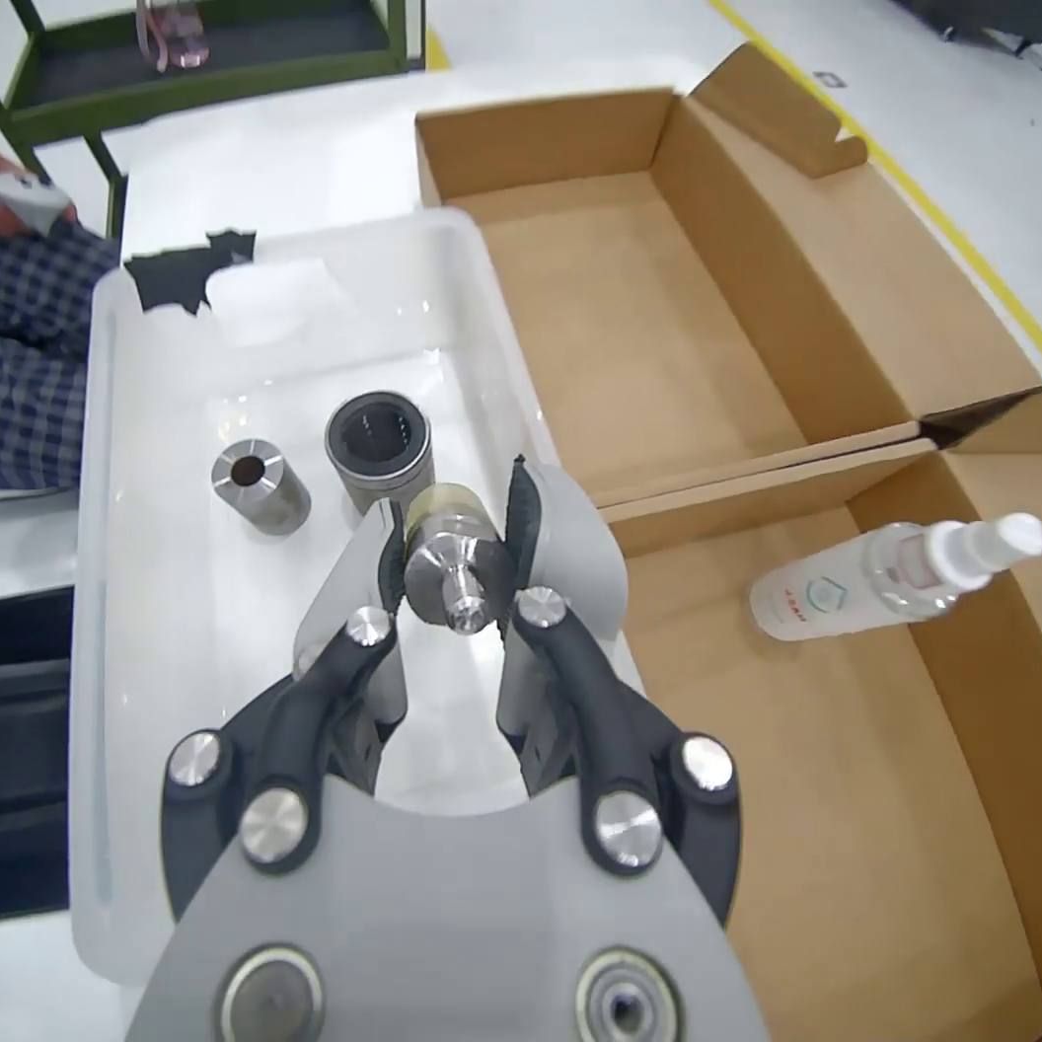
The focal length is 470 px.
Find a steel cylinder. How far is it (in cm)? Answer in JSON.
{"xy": [261, 486], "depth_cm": 24.0}
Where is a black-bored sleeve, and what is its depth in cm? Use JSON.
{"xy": [379, 446], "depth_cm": 26.4}
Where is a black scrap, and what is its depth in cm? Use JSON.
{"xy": [188, 271], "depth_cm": 23.8}
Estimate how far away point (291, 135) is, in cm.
43.1
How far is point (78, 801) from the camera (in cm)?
14.4
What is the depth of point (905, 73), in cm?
180.5
